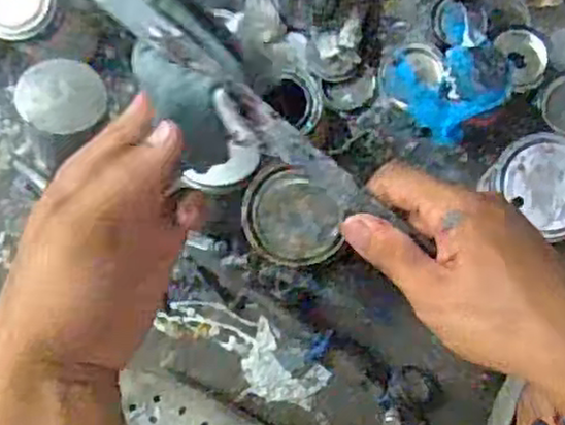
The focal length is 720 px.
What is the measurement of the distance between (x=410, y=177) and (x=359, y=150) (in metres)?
0.460

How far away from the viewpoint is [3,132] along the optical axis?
0.854 m

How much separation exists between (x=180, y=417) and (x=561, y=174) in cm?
44.9

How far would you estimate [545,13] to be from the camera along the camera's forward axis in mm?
786

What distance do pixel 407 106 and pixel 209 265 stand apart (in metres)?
0.253

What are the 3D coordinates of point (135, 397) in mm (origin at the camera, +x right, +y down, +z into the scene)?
(-140, 185, 758)

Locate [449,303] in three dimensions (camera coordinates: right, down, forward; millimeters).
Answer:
(82, 45, 344)

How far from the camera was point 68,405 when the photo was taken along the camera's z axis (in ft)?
1.143

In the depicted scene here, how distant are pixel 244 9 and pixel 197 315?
0.336m

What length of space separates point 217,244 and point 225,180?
0.067 meters

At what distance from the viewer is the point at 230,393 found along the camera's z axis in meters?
0.762

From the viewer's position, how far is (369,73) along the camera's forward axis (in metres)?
0.802

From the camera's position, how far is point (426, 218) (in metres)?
0.357

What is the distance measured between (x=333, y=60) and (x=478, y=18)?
0.164 metres

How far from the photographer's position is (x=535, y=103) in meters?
0.736

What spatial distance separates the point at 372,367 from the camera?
767mm

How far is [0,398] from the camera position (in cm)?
34.4

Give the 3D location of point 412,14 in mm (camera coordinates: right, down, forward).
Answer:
(143, -214, 775)
